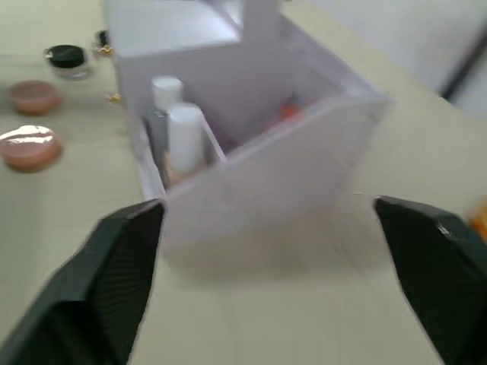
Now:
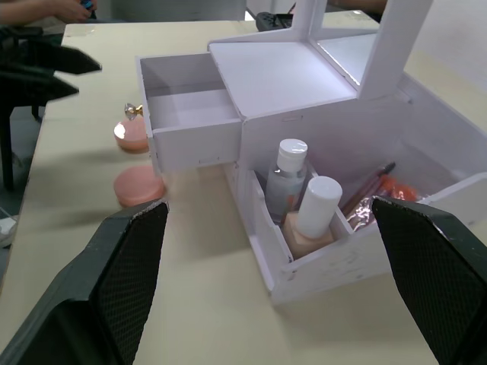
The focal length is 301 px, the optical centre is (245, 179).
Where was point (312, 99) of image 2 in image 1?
[195, 43]
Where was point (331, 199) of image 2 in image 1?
[191, 125]
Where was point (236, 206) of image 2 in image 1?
[136, 163]
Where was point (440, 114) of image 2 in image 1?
[321, 58]
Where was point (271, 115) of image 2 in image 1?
[147, 55]
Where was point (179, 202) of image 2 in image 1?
[75, 161]
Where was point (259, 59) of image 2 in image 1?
[153, 12]
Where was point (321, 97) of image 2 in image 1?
[205, 42]
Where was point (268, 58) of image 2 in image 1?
[162, 11]
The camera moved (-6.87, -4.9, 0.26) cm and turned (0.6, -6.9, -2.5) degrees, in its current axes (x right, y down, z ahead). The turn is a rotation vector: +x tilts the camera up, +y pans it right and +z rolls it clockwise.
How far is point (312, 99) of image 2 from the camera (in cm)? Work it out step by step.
Same point in image 1: (195, 43)
Lens distortion: small
With the camera's turn undone = (195, 43) rotated by (-0.6, 6.9, 2.5) degrees = (238, 47)
Disparity in x = 238 - 312 = -74 px
Pixels from centre = 238 - 245 = -7 px
Depth = (focal length * move right - pixels from centre * move ahead) / disparity = (301 * (-6.87) - (-7) * 0.26) / (-74) = (-2067.87 - (-1.82)) / (-74) = -2066.05 / (-74) = 27.9 cm
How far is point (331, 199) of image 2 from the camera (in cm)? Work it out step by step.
Same point in image 1: (191, 125)
Lens distortion: small
With the camera's turn undone = (191, 125) rotated by (-0.6, 6.9, 2.5) degrees = (230, 127)
Disparity in x = 230 - 331 = -101 px
Pixels from centre = 230 - 245 = -15 px
Depth = (focal length * move right - pixels from centre * move ahead) / disparity = (301 * (-6.87) - (-15) * 0.26) / (-101) = (-2067.87 - (-3.9)) / (-101) = -2063.97 / (-101) = 20.4 cm
